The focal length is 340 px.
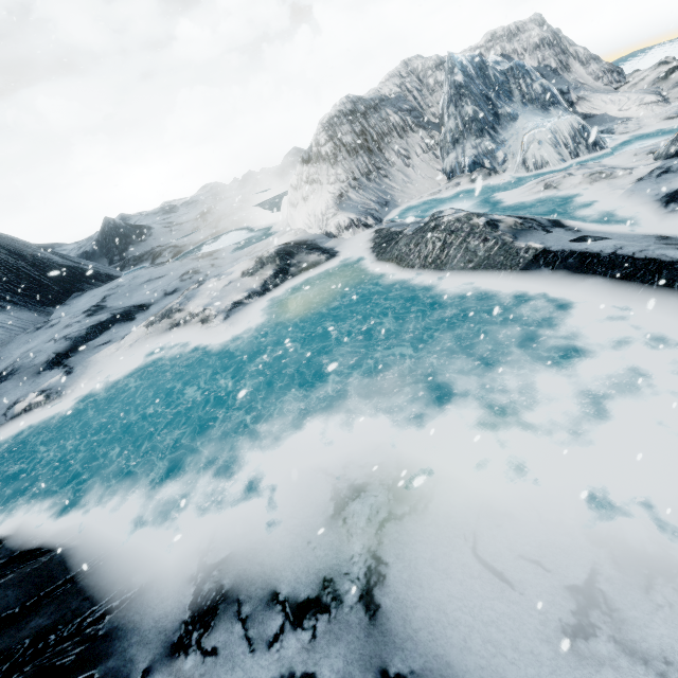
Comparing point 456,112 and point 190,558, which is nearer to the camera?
point 190,558

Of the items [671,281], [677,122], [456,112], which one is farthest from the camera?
[456,112]

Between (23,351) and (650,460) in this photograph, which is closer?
(650,460)

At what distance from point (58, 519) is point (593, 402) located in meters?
9.14

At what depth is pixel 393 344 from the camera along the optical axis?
293 inches

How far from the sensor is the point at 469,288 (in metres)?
8.15

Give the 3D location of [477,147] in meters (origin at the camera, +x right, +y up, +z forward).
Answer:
(6.60, 9.12, 16.17)

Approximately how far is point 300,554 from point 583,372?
484 centimetres

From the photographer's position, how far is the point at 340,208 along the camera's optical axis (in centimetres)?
1547

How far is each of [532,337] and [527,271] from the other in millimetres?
2114

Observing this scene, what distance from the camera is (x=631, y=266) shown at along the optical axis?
6.30m

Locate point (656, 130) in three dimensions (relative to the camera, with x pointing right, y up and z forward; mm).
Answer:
(12365, 8112, 13211)

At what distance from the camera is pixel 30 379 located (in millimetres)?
11844

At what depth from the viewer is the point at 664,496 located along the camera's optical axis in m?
3.56

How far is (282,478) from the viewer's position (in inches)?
207

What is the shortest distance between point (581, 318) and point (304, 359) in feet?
18.5

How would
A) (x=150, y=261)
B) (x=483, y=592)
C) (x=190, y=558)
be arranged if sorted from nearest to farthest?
(x=483, y=592) → (x=190, y=558) → (x=150, y=261)

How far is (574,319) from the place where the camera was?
6.17 meters

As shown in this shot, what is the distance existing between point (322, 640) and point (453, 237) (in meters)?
8.95

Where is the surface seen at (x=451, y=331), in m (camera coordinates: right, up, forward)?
(2.39, 0.17, 7.19)

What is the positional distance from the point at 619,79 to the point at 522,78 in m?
6.68

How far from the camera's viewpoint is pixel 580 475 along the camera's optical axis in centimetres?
398

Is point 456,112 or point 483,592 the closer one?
point 483,592
